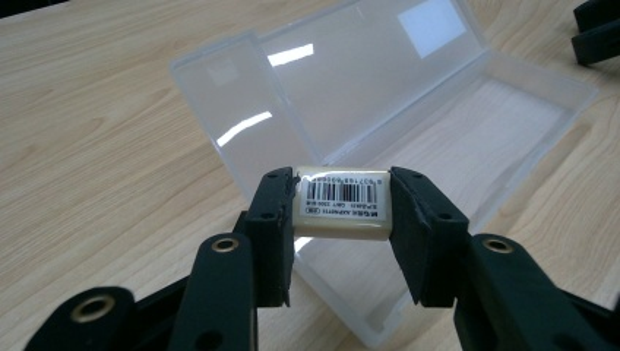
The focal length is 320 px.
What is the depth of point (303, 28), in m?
0.16
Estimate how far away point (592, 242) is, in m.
0.15
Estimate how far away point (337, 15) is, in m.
0.17
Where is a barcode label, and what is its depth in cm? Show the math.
Location: (341, 193)
Edges: (300, 193), (384, 196)
Apparent size = √((384 - 300)² + (196 - 193)²) = 84 px
True size ≈ 2.6 cm
Depth = focal length · true size / apparent size = 320 · 2.6 / 84 = 9.9 cm
